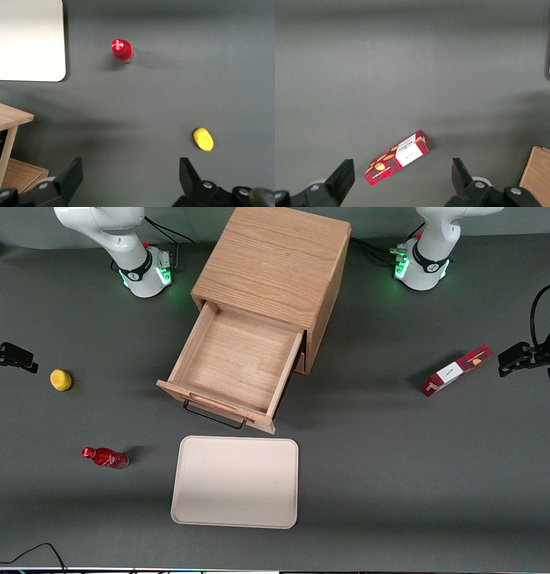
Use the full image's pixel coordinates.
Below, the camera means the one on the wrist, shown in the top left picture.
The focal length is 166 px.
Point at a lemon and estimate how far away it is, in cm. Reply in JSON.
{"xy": [204, 140], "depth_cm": 54.4}
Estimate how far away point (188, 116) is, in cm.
57.3
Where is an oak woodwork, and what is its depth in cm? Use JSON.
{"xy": [15, 117], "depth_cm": 36.9}
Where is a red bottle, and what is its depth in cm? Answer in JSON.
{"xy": [121, 49], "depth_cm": 36.3}
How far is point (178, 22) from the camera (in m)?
0.523
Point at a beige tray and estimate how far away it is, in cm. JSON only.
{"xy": [30, 39], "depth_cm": 53.3}
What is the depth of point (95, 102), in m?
0.567
